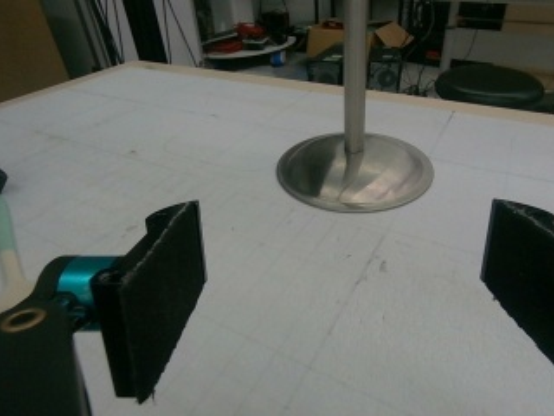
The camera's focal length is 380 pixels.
[request] How much is the distance from the surface at 269,238 to the surface at 32,117? A rough figure will do.
[reply] Close to 450 millimeters.
[request] What is the depth value of the surface at 151,188? A rough figure will do.
[reply] 360 millimeters.
[request] From the surface at 412,73, how far is the surface at 231,231? A rough figure will do.
[reply] About 2599 millimeters.
[request] Estimate the true distance between the surface at 151,188 and the surface at 153,278. A rough figure will do.
[reply] Roughly 302 millimeters in a straight line.
[request] Next: the surface at 412,73 or the surface at 153,278, which is closer to the camera?
[reply] The surface at 153,278 sits closer.
[request] distance camera the surface at 269,238
A rough figure will do.
[reply] Depth: 286 millimeters.
[request] How far from the camera would you say the surface at 231,231 is? A rough figure will do.
[reply] About 297 millimeters.
